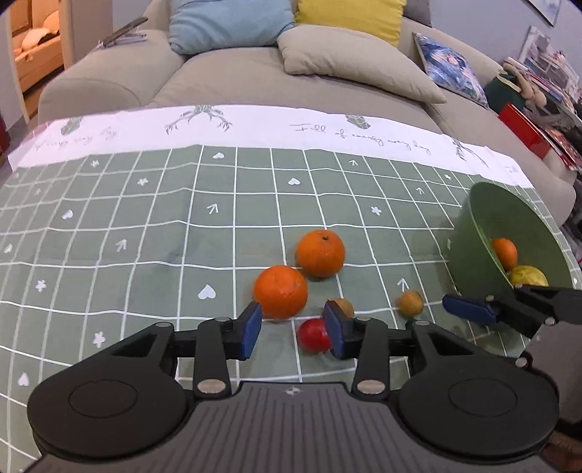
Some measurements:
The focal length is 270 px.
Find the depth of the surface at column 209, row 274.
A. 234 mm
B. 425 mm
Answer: A
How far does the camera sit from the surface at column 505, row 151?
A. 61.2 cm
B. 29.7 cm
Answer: A
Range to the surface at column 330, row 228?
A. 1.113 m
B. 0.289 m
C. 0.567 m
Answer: B
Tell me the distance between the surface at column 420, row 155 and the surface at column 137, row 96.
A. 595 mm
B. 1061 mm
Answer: A
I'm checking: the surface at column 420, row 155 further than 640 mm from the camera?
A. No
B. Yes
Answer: A
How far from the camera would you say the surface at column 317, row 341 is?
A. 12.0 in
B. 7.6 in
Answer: B
